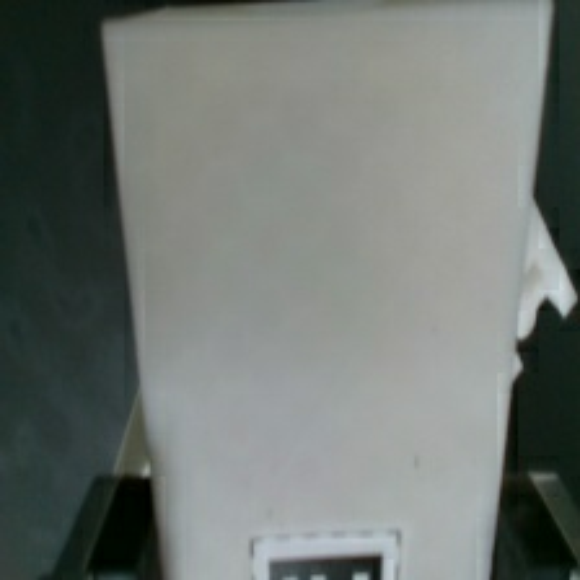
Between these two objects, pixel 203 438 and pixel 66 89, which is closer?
pixel 203 438

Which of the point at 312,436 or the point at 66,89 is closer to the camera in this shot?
the point at 312,436

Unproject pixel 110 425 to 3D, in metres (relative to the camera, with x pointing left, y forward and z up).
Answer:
(0.113, 0.253, -0.049)

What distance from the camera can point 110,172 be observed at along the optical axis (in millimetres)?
219

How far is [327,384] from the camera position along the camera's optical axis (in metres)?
0.07

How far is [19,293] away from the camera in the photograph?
0.759ft

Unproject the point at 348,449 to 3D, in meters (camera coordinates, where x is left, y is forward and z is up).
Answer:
(-0.009, 0.069, -0.015)

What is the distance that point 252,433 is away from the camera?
0.07 meters

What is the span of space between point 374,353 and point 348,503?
0.02 m

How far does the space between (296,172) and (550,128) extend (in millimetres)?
221

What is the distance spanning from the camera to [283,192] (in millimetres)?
61

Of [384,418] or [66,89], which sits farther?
[66,89]

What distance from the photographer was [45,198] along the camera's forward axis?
0.22m

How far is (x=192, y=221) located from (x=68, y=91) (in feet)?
0.61

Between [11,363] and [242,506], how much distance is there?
231 millimetres

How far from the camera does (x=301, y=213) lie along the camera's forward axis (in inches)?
2.43

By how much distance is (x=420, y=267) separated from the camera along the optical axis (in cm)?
6.3

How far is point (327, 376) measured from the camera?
2.61 inches

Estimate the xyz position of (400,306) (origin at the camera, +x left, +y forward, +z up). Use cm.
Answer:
(-1.7, 6.4, -0.2)

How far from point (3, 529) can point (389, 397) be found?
0.29 m
